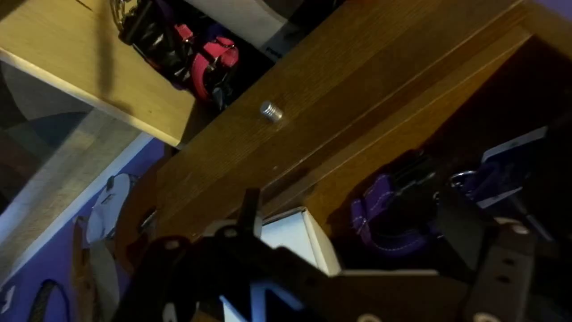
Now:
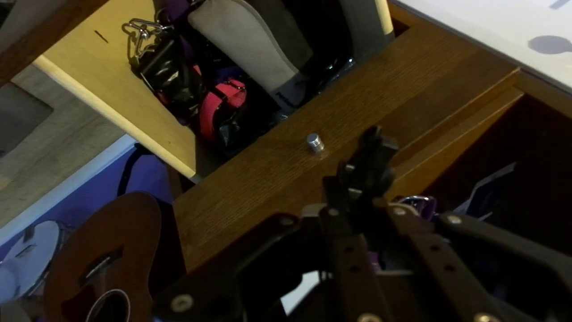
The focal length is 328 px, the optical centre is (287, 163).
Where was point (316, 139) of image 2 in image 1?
[269, 108]
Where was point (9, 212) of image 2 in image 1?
[100, 164]
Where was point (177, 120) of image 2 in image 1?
[171, 85]
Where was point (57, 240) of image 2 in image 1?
[128, 190]
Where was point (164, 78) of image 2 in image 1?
[149, 42]
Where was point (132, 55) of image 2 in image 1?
[117, 21]
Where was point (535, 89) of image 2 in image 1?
[548, 29]
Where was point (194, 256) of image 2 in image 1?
[163, 227]
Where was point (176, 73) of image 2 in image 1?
[161, 36]
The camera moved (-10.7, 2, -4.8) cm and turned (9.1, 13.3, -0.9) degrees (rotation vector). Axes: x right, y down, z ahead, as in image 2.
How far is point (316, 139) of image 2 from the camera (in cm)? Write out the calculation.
Match in image 1: (269, 108)
Lens distortion: small
Without the rotation = (269, 108) rotated by (-9.1, -13.3, 0.9) degrees = (191, 159)
Disparity in x = 191 - 316 = -125 px
Pixels from centre = 191 - 287 = -96 px
Depth = (focal length * move right - pixels from centre * move ahead) / disparity = (328 * (-10.7) - (-96) * (-4.8)) / (-125) = (-3509.6 - 460.8) / (-125) = -3970.4 / (-125) = 31.8 cm
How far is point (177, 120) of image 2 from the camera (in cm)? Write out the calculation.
Match in image 1: (171, 85)
Lens distortion: small
Without the rotation = (171, 85) rotated by (-9.1, -13.3, 0.9) degrees = (81, 130)
Disparity in x = 81 - 177 = -96 px
Pixels from centre = 81 - 287 = -206 px
Depth = (focal length * move right - pixels from centre * move ahead) / disparity = (328 * (-10.7) - (-206) * (-4.8)) / (-96) = (-3509.6 - 988.8) / (-96) = -4498.4 / (-96) = 46.9 cm
